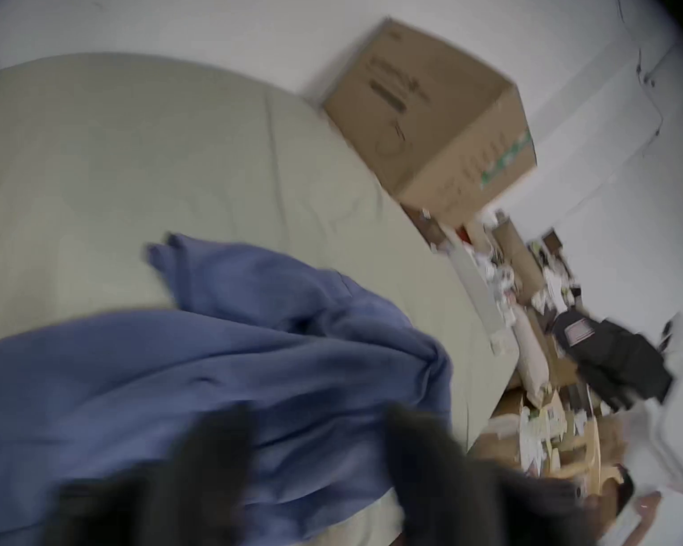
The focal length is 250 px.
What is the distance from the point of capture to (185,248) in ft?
0.650

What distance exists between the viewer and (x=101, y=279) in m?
0.148

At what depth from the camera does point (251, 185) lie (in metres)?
0.338

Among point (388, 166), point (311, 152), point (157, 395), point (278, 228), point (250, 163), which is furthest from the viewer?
point (388, 166)

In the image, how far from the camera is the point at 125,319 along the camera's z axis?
0.460 ft

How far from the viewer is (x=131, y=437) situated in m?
0.103

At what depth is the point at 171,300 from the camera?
0.606 ft

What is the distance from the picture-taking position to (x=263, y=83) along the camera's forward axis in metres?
0.701

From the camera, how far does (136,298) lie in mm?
164

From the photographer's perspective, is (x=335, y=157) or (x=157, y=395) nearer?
(x=157, y=395)

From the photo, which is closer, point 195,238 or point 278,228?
point 195,238

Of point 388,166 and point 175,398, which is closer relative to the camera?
point 175,398

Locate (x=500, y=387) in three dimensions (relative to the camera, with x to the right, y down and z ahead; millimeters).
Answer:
(425, 284, 536)

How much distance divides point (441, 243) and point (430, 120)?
14.73 inches

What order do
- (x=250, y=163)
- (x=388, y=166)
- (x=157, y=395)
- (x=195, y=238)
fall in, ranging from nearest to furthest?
1. (x=157, y=395)
2. (x=195, y=238)
3. (x=250, y=163)
4. (x=388, y=166)

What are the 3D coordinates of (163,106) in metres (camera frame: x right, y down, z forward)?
(-0.308, -0.318, 0.321)

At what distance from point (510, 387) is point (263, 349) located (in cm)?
124.9

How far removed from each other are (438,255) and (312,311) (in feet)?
1.767

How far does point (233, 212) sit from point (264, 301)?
0.438 ft

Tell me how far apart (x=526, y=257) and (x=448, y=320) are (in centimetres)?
128.8

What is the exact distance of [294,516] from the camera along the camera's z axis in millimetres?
116

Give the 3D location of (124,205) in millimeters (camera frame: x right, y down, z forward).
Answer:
(-223, -78, 194)

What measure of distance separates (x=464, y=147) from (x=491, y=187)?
323mm
